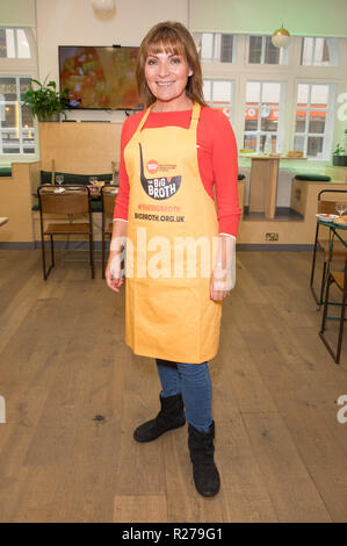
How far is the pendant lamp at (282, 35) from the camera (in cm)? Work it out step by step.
Edges: (272, 44), (289, 32)
Real size ≈ 26.2 cm
Apparent size = √((289 - 272)² + (44 - 32)²) = 21 px
Focal length ≈ 460 px
Distance from the camera = focal length · real size / apparent size = 460 · 26.2 / 21 = 573.9 cm
